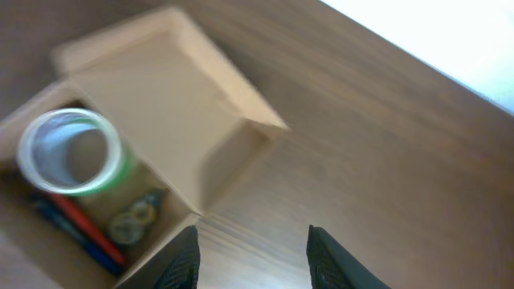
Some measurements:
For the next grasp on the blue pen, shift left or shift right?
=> Left
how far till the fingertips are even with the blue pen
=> 16.7 centimetres
